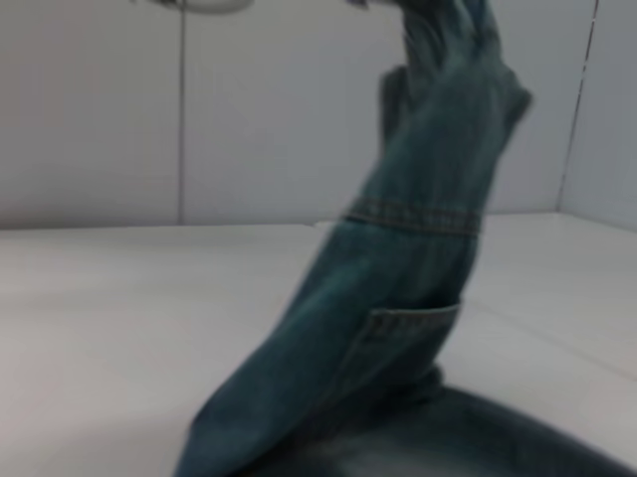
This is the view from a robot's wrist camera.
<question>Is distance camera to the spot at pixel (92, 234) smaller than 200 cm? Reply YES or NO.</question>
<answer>YES</answer>
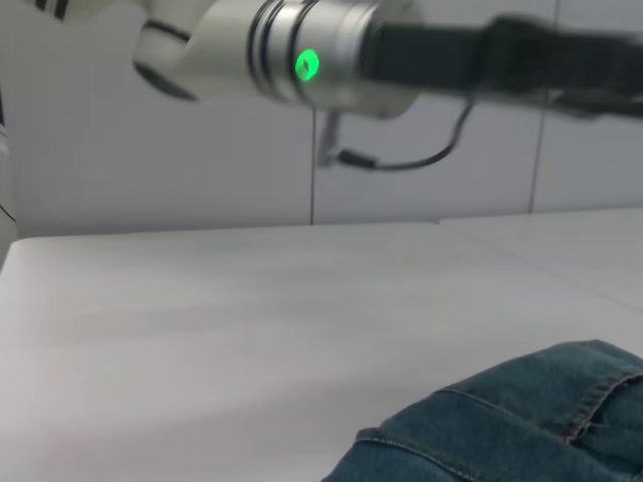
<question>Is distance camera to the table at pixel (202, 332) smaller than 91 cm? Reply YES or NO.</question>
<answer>YES</answer>
